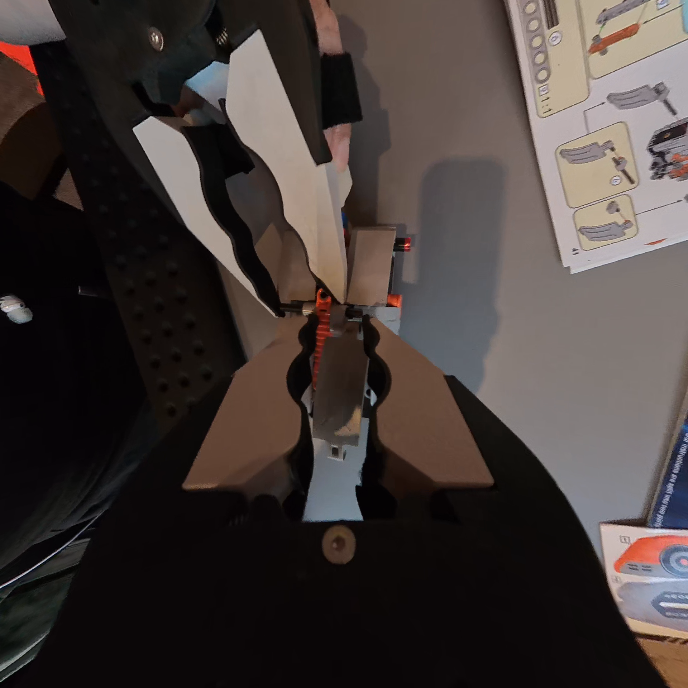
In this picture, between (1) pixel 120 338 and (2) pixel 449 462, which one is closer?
(2) pixel 449 462

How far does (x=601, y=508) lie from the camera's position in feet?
0.608

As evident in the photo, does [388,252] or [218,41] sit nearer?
[218,41]

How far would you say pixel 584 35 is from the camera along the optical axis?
0.152 metres

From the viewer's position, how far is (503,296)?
18.4 cm

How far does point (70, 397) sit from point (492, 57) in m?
0.376

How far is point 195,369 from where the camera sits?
0.770 ft

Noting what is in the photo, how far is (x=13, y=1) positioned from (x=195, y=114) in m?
0.195

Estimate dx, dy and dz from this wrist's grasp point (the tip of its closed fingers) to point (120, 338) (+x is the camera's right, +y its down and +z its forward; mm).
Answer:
(-209, 8, 120)

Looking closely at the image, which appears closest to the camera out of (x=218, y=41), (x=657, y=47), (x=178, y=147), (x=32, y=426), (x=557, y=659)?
(x=557, y=659)

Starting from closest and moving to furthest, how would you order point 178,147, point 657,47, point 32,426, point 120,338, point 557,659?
point 557,659 < point 178,147 < point 657,47 < point 32,426 < point 120,338

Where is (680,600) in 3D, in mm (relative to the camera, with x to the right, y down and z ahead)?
(207, 158, 177)

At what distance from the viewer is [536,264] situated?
0.177 m

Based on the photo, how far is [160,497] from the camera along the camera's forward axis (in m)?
0.061

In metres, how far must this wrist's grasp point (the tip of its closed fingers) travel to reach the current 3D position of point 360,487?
0.149

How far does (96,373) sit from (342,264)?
0.250 metres

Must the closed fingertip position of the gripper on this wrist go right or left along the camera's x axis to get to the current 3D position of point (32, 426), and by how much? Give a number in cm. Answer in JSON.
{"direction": "left", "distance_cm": 22.2}

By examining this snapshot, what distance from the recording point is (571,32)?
153mm

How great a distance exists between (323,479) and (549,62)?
0.307 m

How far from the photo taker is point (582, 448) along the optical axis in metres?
0.184

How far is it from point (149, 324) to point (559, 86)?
1.044 feet

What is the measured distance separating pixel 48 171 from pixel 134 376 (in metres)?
0.348

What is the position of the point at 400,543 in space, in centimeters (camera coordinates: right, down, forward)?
(1.0, 3.5, 5.0)

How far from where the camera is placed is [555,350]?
0.181 metres

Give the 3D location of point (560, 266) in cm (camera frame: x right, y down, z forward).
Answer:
(13.0, -4.6, 17.4)

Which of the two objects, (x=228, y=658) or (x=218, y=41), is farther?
(x=218, y=41)

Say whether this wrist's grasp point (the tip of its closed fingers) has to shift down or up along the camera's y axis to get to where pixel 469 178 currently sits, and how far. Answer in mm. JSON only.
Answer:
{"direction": "up", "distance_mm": 90}
